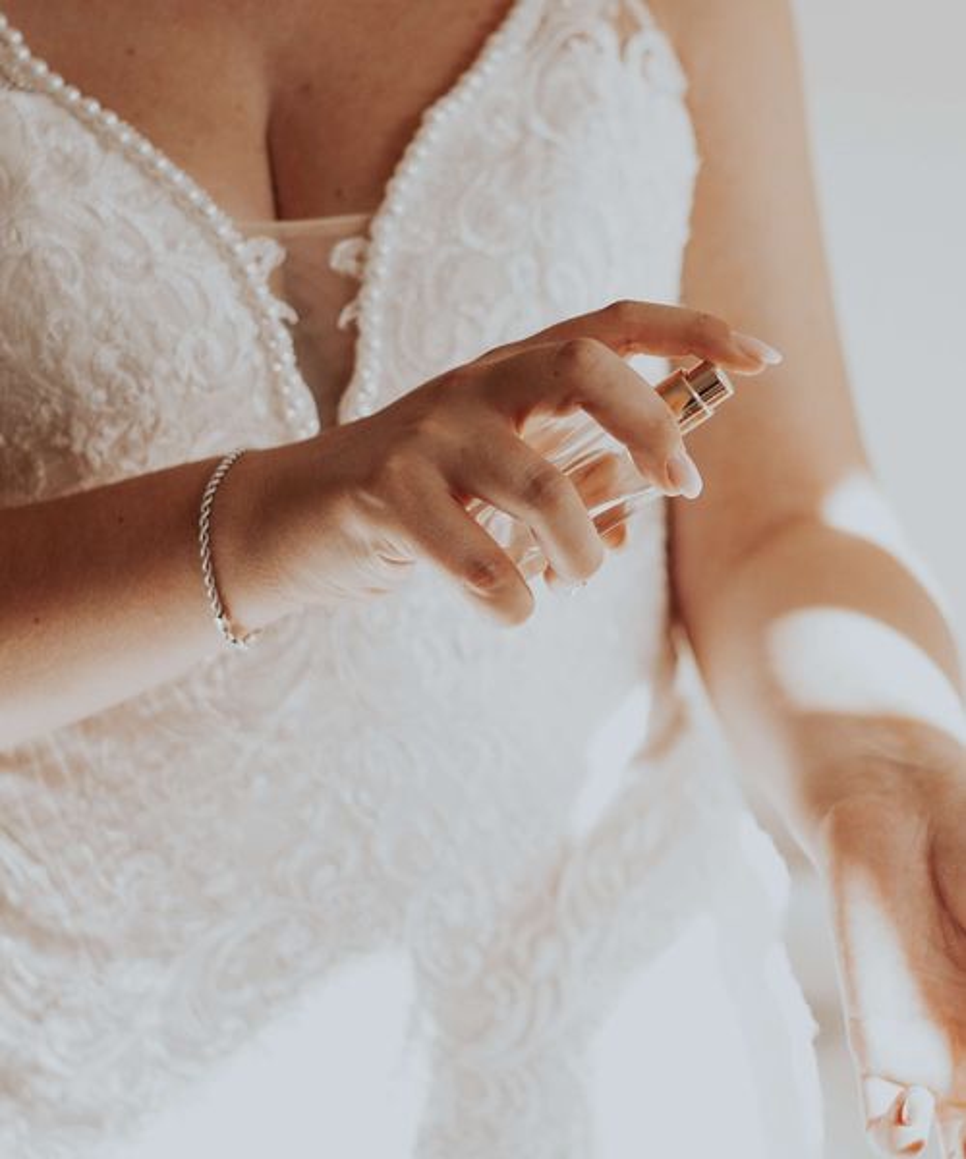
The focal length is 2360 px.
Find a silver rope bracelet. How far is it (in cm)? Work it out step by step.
Pixel: (207, 553)
Opposite edges: (219, 462), (227, 642)
Apparent size = √((227 − 219)² + (642 − 462)²) = 180 px
True size ≈ 5.8 cm
Depth = focal length × true size ÷ apparent size = 2360 × 5.8 ÷ 180 = 76.0 cm
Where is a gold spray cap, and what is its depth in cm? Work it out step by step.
Pixel: (696, 393)
Opposite edges: (667, 404), (727, 377)
Apparent size = √((727 − 667)² + (404 − 377)²) = 66 px
True size ≈ 2.0 cm
Depth = focal length × true size ÷ apparent size = 2360 × 2.0 ÷ 66 = 71.5 cm
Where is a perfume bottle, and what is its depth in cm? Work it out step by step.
Pixel: (590, 451)
Opposite edges: (493, 537), (723, 371)
Apparent size = √((723 − 493)² + (537 − 371)²) = 284 px
True size ≈ 8.8 cm
Depth = focal length × true size ÷ apparent size = 2360 × 8.8 ÷ 284 = 73.1 cm
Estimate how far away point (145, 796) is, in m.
0.89
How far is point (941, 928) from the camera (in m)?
0.74
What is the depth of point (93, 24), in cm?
89.5
